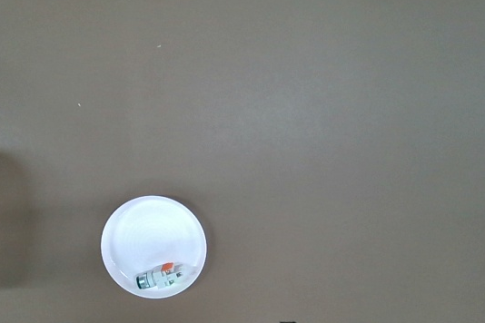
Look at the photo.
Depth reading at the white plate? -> Somewhere near 62.1 cm.
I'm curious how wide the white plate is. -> Roughly 18.3 cm.
